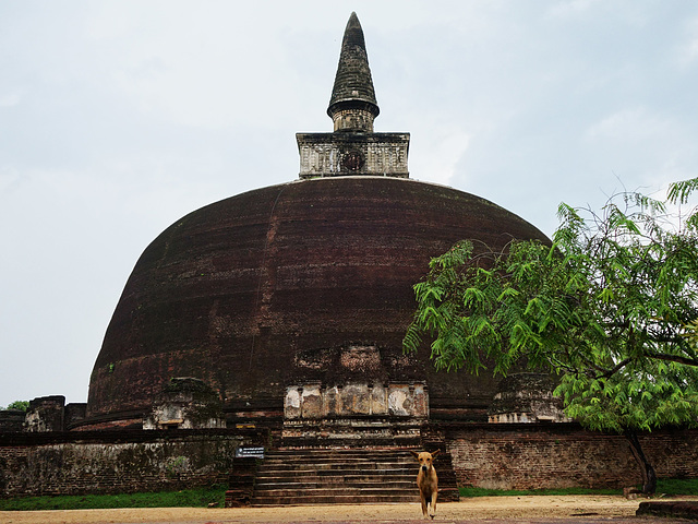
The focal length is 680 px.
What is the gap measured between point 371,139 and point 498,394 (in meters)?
12.2

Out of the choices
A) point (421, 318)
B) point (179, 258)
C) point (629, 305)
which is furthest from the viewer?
point (179, 258)

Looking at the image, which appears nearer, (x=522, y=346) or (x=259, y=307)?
(x=522, y=346)

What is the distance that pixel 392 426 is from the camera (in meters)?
12.8

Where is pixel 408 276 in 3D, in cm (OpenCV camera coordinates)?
(143, 36, 1639)

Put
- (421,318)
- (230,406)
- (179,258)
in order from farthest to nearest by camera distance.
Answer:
(179,258)
(230,406)
(421,318)

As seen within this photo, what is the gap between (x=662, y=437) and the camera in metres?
12.0

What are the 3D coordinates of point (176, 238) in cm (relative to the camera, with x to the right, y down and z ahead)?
(-486, -66, 1911)

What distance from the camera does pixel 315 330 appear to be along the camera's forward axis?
15.4m

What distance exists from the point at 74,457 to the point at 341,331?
6.16 m

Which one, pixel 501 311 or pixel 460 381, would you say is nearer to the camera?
pixel 501 311

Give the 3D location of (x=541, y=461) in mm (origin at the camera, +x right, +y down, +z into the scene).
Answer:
(3303, 3415, 11656)

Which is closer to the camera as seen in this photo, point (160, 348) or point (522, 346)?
point (522, 346)

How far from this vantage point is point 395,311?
51.4 ft

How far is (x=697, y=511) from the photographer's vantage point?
222 inches

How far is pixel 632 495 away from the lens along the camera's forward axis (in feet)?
34.7

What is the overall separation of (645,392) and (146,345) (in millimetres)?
11323

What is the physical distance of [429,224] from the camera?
58.5ft

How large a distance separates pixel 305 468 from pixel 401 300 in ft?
19.6

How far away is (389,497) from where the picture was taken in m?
9.78

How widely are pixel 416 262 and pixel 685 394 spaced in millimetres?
6945

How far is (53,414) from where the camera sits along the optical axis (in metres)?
19.3

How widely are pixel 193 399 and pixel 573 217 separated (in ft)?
29.4
